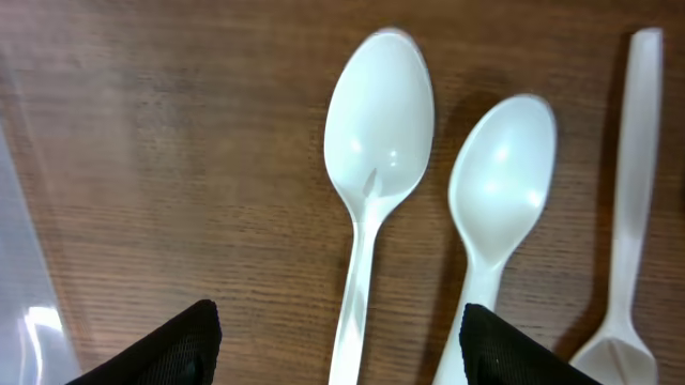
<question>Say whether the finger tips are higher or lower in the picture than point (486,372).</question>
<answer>Higher</answer>
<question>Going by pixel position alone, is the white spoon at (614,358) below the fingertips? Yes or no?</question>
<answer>Yes</answer>
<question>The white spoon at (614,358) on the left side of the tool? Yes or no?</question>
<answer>No</answer>
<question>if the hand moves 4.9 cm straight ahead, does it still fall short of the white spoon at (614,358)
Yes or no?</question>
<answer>No</answer>
